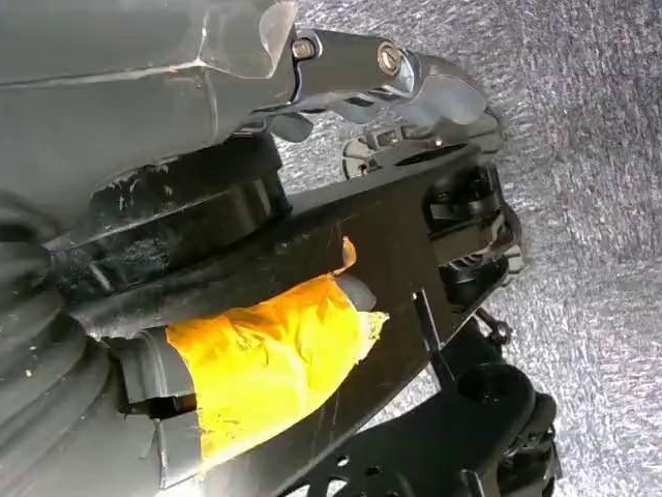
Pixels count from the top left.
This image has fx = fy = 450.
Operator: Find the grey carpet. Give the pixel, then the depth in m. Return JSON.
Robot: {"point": [625, 207], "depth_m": 0.333}
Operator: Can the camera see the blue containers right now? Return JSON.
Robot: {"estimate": false}
